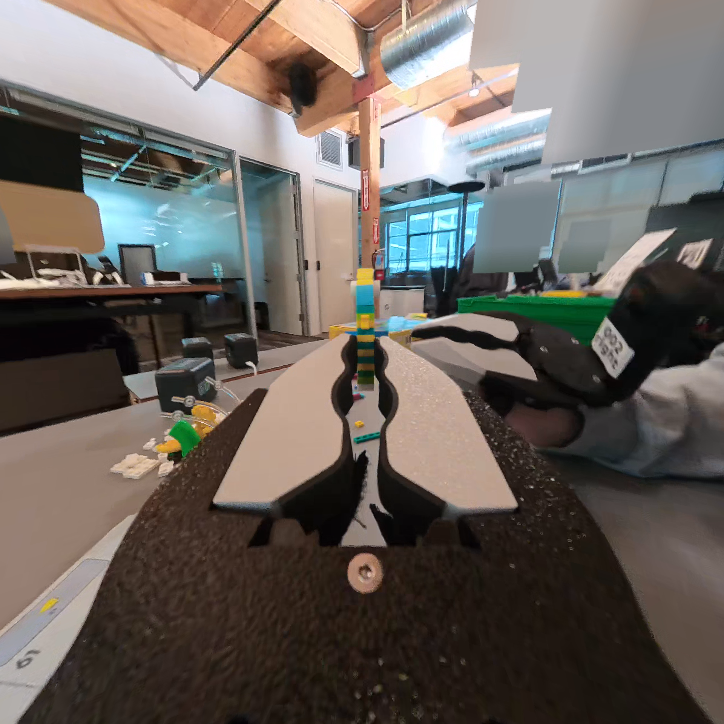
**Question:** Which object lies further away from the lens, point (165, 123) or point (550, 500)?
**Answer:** point (165, 123)

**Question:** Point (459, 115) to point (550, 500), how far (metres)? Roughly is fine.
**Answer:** about 6.4 m

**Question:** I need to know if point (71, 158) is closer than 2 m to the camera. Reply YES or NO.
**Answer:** YES

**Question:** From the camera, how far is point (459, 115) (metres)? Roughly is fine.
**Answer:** about 4.9 m

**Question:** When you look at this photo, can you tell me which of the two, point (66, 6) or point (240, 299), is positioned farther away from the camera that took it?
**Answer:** point (240, 299)

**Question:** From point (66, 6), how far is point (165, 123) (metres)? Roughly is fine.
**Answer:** about 0.9 m

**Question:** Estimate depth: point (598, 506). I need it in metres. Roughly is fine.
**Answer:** about 0.2 m

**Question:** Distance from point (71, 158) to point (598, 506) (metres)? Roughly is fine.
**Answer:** about 1.8 m

